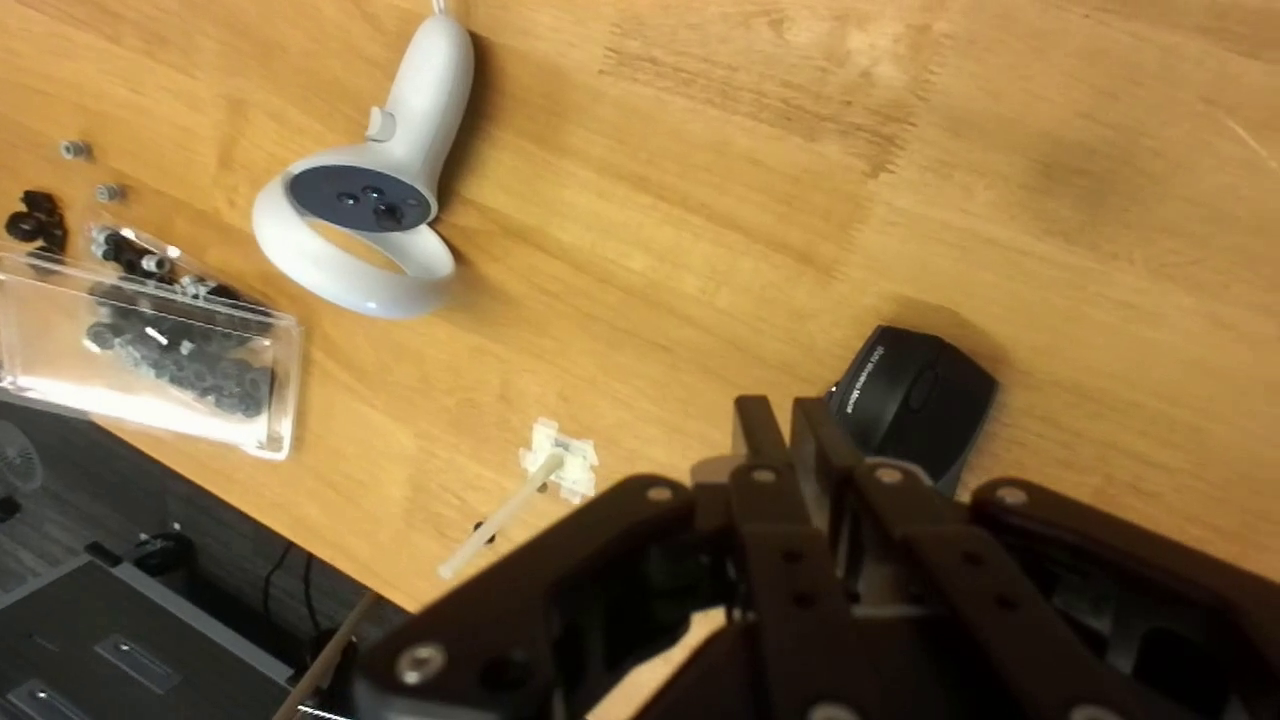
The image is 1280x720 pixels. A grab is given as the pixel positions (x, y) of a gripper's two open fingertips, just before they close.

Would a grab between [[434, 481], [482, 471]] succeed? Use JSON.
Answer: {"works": false, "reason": "misses"}

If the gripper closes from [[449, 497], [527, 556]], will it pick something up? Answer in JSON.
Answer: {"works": true}

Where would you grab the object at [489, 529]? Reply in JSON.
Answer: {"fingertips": [[462, 511], [510, 545]]}

